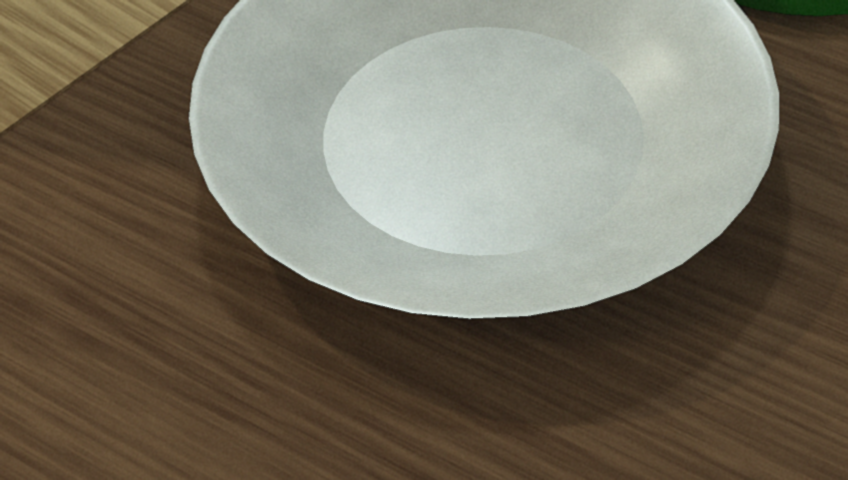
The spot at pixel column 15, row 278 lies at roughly 16.9 inches from the camera.
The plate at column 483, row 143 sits 17.7 inches from the camera.
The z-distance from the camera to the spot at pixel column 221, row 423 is 15.5 inches.
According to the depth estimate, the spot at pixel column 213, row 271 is 16.8 inches from the camera.
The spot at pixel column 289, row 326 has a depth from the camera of 16.3 inches.
